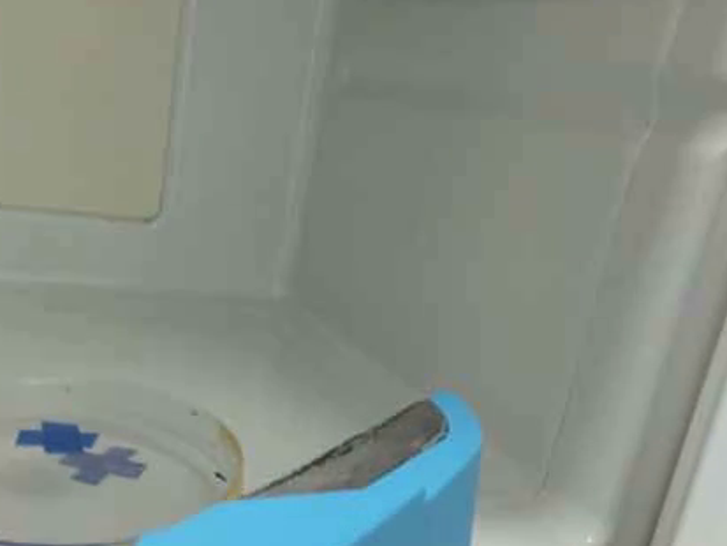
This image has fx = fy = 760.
Work out whether the point at <286, 332> or the point at <609, 502> is the more distant one.
point at <286, 332>

Work out whether the point at <502, 136> or the point at <650, 250> is the more distant one.
point at <502, 136>

Work out whether the point at <689, 252> or the point at <499, 242> is the more distant one.
point at <499, 242>

How far does the camera sit from the point at <317, 453>, in centimetres? Digits only.
28.0

What distance is there between the point at <317, 453> and the point at <286, 332>, in centimetres? Digits only.
13.7

